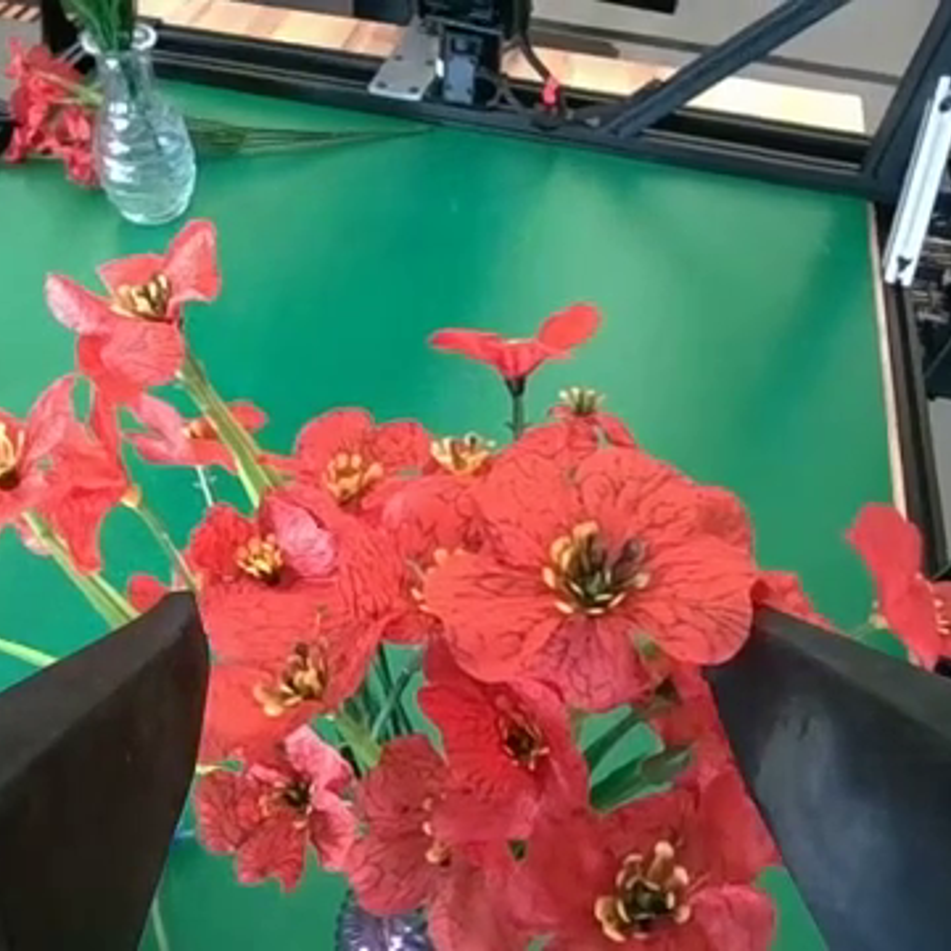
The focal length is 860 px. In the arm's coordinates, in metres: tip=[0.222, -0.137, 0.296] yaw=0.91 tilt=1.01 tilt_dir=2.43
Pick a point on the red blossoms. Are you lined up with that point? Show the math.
Red blossoms: pixel (553, 571)
Where the gripper would land, going straight down: (467, 633)
Gap right in the picture ≈ 0.010 m
Gap up in the picture ≈ 0.004 m
Picture right, in the arm's axes = (cos(yaw), sin(yaw)) = (cos(0.91), sin(0.91)) = (0.614, 0.790)
Picture up, in the arm's axes = (-sin(yaw), cos(yaw)) = (-0.790, 0.614)
Move = gap right × picture right + gap up × picture up = 0.010 × (0.614, 0.790) + 0.004 × (-0.790, 0.614) = (0.003, 0.010) m
New position = tip + move = (0.222, -0.137) + (0.003, 0.010) = (0.225, -0.127) m
Length of the move = √(0.003² + 0.010²) = 0.010 m
Lined up (within 0.02 m)? 0.010 < 0.02, so yes
